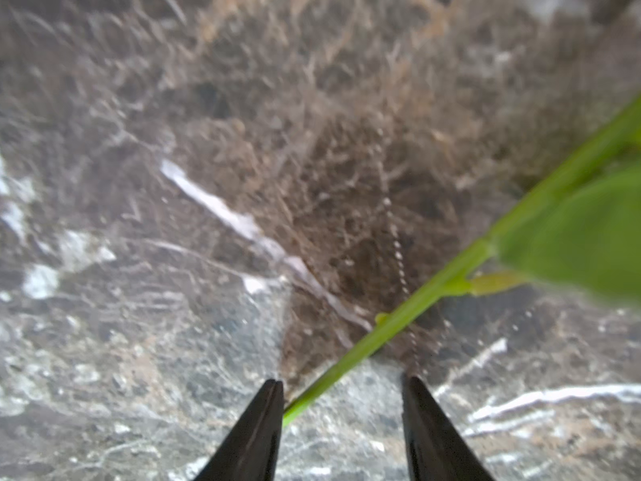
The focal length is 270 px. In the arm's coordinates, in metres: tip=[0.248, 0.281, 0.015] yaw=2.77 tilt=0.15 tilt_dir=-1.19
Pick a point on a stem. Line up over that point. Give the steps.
Stem: at (414, 303)
Spot straight below the gripper: (341, 379)
Offset right in the picture ≈ 0.022 m
Offset up in the picture ≈ 0.033 m
Picture right, in the arm's axes = (cos(yaw), sin(yaw)) = (cos(2.77), sin(2.77)) = (-0.932, 0.363)
Picture up, in the arm's axes = (-sin(yaw), cos(yaw)) = (-0.363, -0.932)
Move = offset right · picture right + offset up · picture up = 0.022 · (-0.932, 0.363) + 0.033 · (-0.363, -0.932) = (-0.032, -0.023) m
Goal = tip + move = (0.248, 0.281) + (-0.032, -0.023) = (0.216, 0.258) m
Distance to move = √((-0.032)² + (-0.023)²) = 0.039 m
Lined up before moving (within 0.02 m)? 0.039 ≥ 0.02, so no
